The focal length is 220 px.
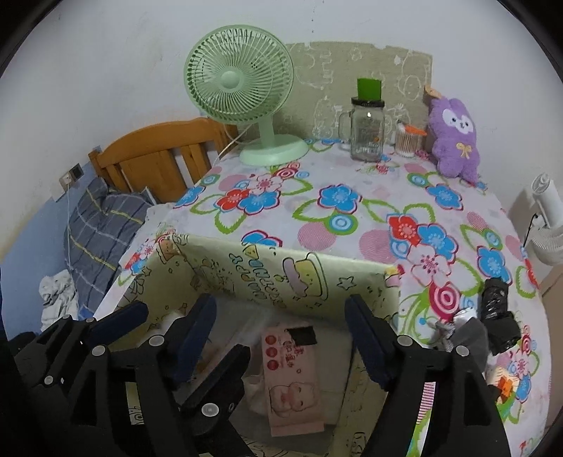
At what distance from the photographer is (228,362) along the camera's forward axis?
0.297ft

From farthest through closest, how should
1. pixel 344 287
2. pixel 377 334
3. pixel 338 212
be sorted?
pixel 338 212 → pixel 344 287 → pixel 377 334

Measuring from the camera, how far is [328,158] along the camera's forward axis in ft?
1.498

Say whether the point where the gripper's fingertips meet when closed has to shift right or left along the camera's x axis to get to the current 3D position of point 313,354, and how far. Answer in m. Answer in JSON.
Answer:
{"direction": "right", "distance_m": 0.025}

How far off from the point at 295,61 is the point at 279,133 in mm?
225

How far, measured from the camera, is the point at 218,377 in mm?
80

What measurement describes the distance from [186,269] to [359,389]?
182 mm

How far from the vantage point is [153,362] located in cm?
5.9

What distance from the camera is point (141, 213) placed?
29.69 inches

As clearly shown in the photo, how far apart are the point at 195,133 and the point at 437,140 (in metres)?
0.691

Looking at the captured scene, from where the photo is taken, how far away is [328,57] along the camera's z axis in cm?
38.2

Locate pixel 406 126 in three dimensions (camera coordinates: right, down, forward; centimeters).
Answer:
(29.5, -26.8, 39.0)

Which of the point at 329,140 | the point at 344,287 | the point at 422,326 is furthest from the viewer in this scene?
the point at 329,140

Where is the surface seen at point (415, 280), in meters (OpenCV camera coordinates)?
(0.162, 0.047, 0.221)

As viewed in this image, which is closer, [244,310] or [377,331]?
[377,331]

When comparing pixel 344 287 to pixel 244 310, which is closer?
pixel 344 287

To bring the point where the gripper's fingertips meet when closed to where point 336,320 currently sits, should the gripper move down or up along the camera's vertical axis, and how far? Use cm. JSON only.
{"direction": "down", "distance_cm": 3.5}

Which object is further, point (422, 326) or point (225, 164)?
point (225, 164)

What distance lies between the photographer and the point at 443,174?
1.197 ft

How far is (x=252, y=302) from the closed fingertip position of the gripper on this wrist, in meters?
0.085

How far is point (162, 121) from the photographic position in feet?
2.031

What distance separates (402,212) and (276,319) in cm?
25.3

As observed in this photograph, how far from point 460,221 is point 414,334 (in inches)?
9.04

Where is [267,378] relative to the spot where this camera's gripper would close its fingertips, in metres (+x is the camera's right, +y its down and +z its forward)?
(-0.010, 0.065, 0.009)

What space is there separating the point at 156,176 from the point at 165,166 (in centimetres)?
9.2

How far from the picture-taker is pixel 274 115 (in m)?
0.545

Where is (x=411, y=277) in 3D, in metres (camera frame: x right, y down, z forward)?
(0.159, 0.044, 0.224)
